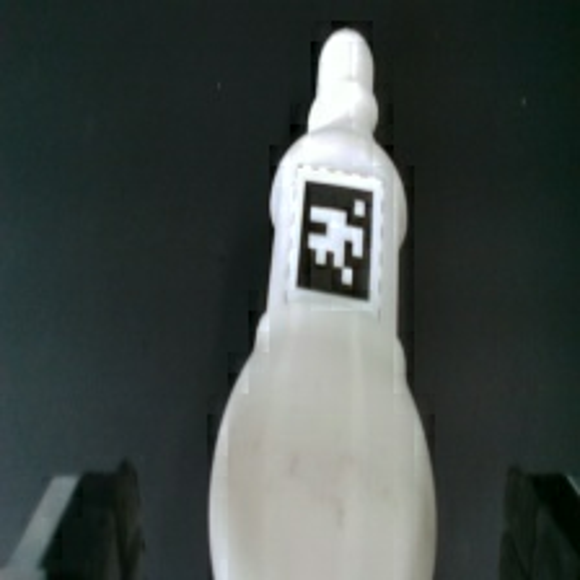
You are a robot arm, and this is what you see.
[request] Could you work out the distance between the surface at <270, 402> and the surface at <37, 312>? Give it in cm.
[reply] 11.0 cm
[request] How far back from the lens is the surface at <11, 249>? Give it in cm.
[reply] 16.0 cm
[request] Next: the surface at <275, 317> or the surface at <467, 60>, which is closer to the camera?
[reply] The surface at <275, 317>
